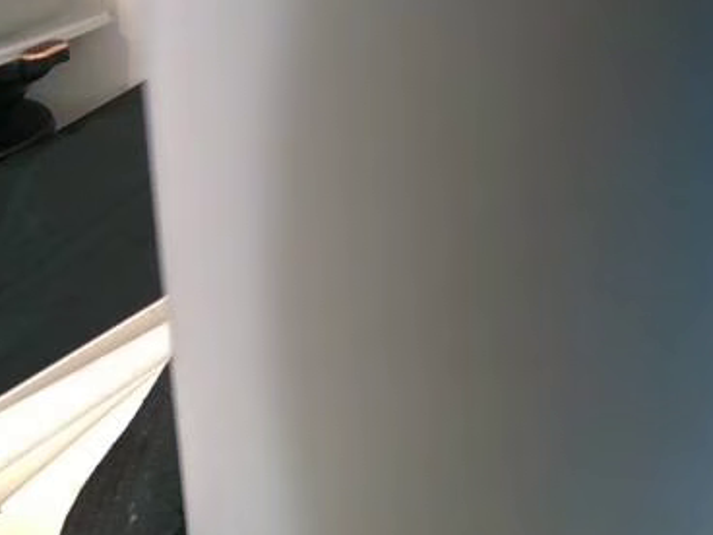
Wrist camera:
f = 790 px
[request] Along the viewing direction, how far away is the leg at column 512, row 235?
A: 3cm B: 15cm C: 9cm D: 5cm
[reply] D
[request] Along the viewing direction, how far away is the spot at pixel column 258, row 86?
A: 25cm B: 55cm C: 12cm D: 6cm
[reply] D
[request] Along the viewing direction, how far away is the spot at pixel column 256, row 526?
A: 7cm B: 19cm C: 14cm D: 9cm
[reply] A
[request] Along the viewing direction, how far away is the spot at pixel column 628, row 132? Answer in cm.
[reply] 5cm
[request] Along the viewing direction, how far away is the spot at pixel column 307, row 136?
A: 10cm B: 3cm C: 5cm
[reply] C
[request] Along the viewing direction, how far away is the spot at pixel column 495, row 501?
A: 3cm B: 1cm C: 6cm
[reply] C
[request] please estimate depth for the spot at pixel column 679, row 524
A: 25cm B: 6cm C: 13cm
[reply] B
